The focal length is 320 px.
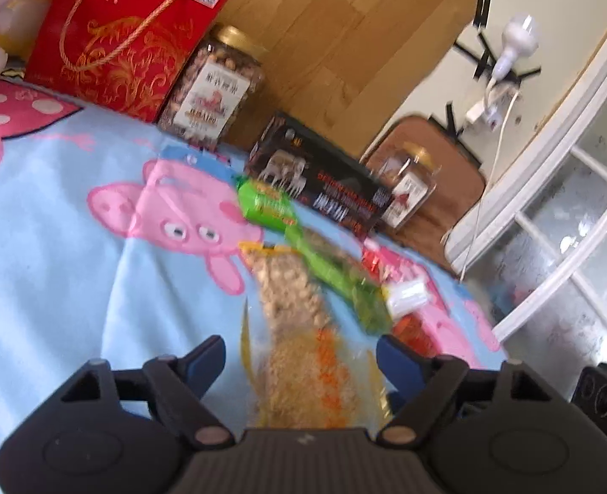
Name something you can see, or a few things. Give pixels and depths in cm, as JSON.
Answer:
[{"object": "red gift bag", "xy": [127, 46], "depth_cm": 26.5}, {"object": "blue cartoon-pig bedsheet", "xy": [64, 238], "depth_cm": 15.2}, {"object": "wooden headboard", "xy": [340, 38], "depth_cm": 44.2}, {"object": "black box", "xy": [322, 174], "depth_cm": 40.5}]

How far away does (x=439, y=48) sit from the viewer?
0.476m

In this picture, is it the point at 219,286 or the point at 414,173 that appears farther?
the point at 414,173

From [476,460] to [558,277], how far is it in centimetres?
74.7

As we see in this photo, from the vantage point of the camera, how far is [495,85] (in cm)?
51.8

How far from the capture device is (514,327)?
1.993 feet

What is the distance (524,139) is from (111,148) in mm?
916

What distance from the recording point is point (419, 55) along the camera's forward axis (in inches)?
18.95

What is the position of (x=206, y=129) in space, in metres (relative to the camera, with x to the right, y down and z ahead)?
(-0.121, -0.148, 0.363)

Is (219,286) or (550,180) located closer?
(219,286)

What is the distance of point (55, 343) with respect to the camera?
10.9cm

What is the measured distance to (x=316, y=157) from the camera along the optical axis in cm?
39.2

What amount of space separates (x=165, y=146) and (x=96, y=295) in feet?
0.735

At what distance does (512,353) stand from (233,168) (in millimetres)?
708

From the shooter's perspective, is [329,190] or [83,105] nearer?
[83,105]

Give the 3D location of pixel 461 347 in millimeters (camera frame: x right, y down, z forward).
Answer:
(231, 144, 403)

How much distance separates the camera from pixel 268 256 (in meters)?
0.257

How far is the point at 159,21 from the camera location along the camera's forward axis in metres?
0.258
